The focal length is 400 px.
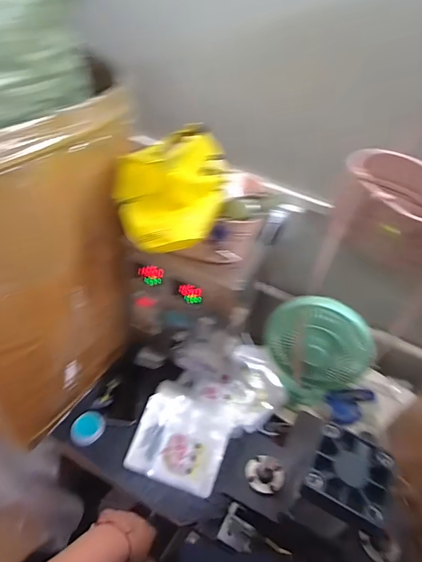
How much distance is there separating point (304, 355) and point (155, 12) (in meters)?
1.848

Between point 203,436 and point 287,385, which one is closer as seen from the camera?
point 203,436

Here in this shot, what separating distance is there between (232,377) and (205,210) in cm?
52.1

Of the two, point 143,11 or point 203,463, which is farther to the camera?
point 143,11

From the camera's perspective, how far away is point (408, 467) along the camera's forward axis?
0.672m

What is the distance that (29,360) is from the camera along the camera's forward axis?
0.696 meters

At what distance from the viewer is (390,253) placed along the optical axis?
0.772m

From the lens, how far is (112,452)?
2.762 ft

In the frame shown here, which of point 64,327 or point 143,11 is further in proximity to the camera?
point 143,11

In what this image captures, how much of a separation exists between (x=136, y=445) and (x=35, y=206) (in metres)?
0.522

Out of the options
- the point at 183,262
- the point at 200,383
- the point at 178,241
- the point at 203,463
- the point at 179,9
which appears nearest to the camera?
the point at 178,241

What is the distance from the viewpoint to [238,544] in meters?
0.757

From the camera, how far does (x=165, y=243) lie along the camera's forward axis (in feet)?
1.950

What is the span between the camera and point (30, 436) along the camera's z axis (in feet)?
2.631

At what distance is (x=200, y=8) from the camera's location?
1.817 metres

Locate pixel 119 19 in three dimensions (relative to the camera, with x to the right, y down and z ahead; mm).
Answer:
(-452, -1283, 1952)

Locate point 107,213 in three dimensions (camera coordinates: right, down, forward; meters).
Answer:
(-0.186, -0.123, 0.719)

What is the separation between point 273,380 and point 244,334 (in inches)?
6.76

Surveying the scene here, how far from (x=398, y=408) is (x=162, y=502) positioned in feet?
1.759

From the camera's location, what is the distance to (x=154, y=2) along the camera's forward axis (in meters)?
1.844

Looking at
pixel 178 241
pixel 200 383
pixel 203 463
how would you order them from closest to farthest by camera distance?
pixel 178 241
pixel 203 463
pixel 200 383

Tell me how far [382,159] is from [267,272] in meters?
0.405

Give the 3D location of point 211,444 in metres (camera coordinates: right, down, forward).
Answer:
(0.001, 0.352, 0.853)
